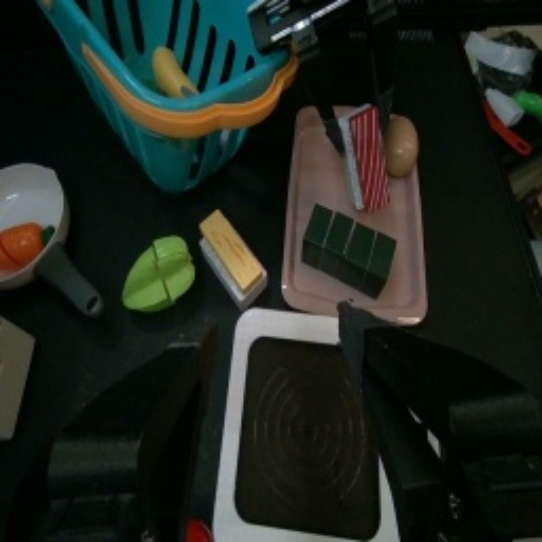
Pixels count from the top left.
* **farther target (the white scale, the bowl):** The bowl
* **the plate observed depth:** 386 mm
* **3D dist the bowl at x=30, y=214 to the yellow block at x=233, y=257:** 242 mm
